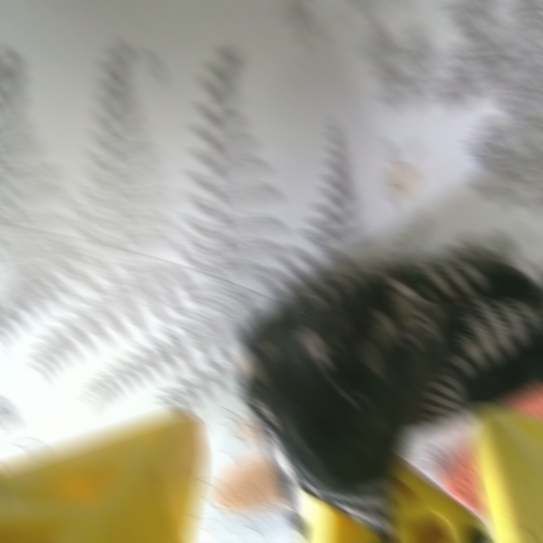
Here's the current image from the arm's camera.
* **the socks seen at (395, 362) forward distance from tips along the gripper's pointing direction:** 2.2 cm
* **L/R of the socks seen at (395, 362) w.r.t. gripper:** right
